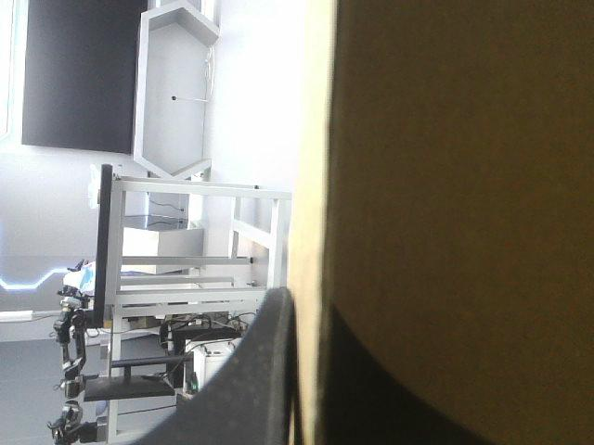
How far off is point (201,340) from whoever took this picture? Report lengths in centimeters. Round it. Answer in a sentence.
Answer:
That's 275 cm.
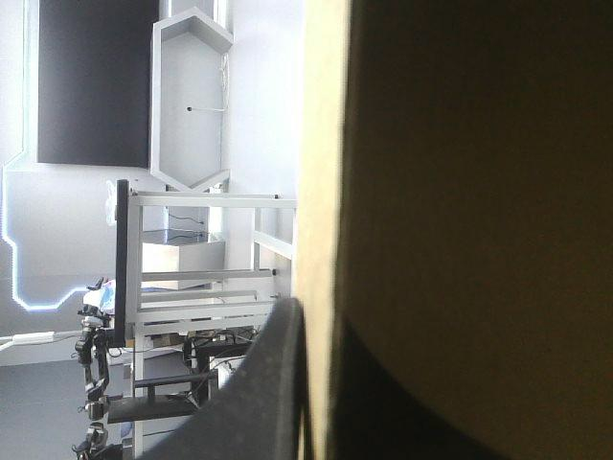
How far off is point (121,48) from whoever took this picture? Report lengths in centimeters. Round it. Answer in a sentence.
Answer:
That's 552 cm.
